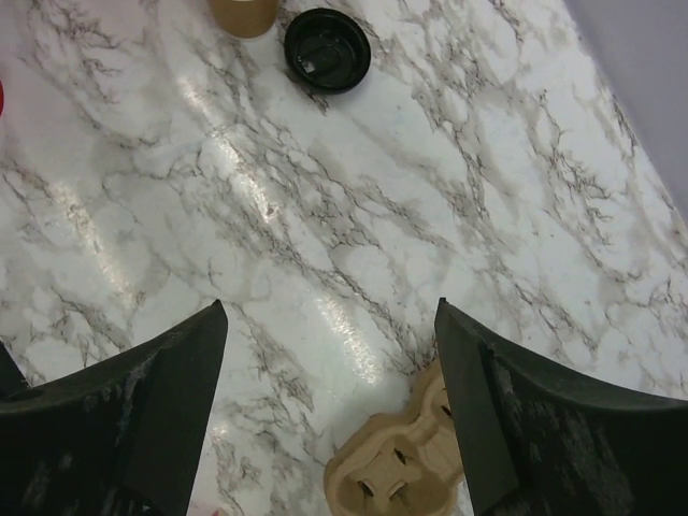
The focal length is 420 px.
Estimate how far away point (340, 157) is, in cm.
44.8
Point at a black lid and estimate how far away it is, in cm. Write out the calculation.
Location: (326, 43)
Edges: (291, 23), (362, 76)
Size in the image = sqrt((362 - 291)^2 + (76 - 23)^2) = 89 px
True size ≈ 8.8 cm
Distance = focal length * true size / size in the image = 420 * 8.8 / 89 = 41.5 cm
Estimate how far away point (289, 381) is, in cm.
42.8
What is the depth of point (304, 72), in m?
0.425
